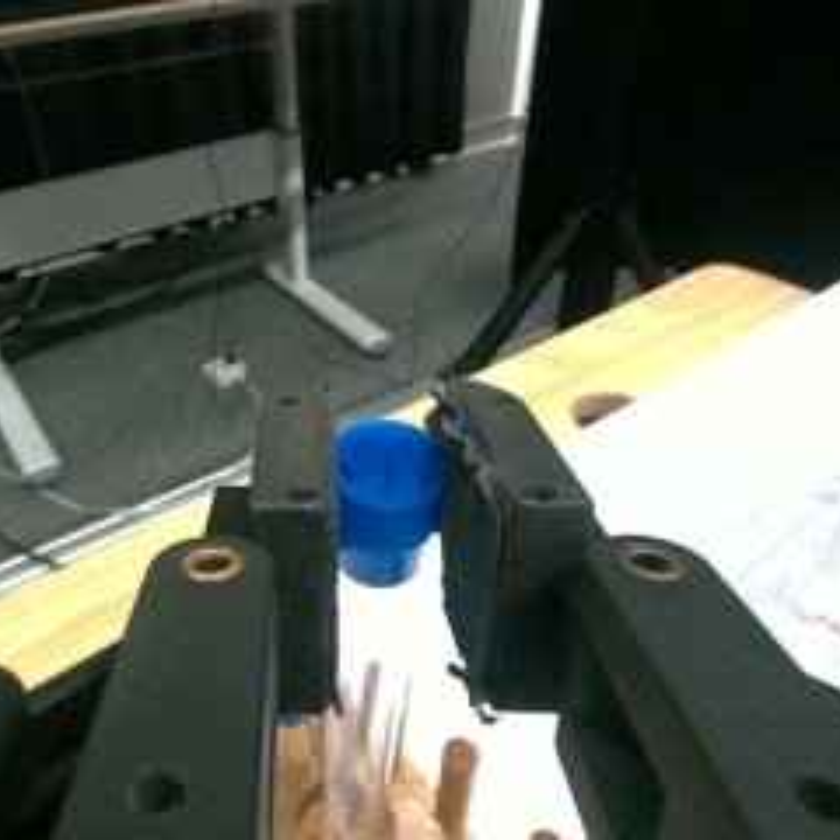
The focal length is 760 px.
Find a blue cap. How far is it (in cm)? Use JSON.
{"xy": [386, 502], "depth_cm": 8.8}
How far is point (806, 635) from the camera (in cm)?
30.6
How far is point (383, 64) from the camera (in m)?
2.250
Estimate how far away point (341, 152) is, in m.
2.330
